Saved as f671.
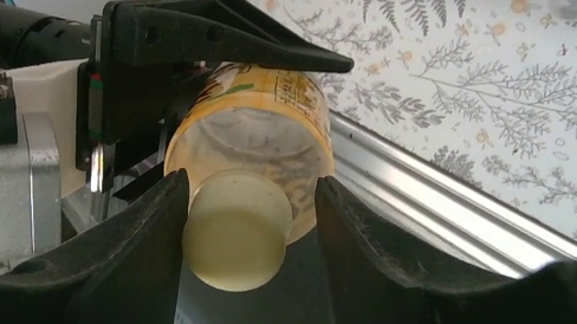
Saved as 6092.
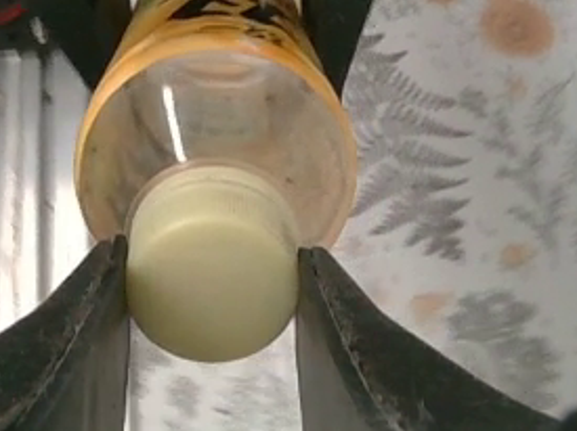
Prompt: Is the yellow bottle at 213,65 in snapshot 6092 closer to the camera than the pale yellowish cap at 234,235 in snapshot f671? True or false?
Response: False

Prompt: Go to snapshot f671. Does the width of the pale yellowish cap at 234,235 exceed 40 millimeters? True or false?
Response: False

